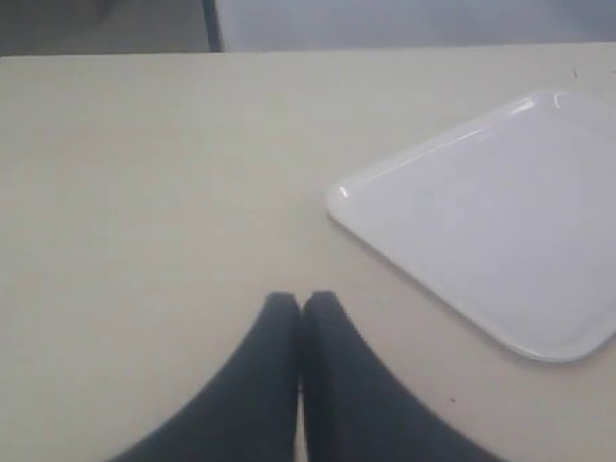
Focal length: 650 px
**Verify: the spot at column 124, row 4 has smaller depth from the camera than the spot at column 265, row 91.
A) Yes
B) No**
B)

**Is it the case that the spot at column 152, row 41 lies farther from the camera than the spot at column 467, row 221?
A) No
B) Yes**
B)

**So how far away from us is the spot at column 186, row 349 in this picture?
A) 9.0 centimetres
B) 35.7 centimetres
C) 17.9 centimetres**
B)

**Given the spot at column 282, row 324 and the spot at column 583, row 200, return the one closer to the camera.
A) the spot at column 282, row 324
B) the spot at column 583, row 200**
A)

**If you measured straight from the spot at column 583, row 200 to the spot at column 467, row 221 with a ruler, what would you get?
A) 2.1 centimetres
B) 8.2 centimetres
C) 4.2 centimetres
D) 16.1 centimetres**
B)

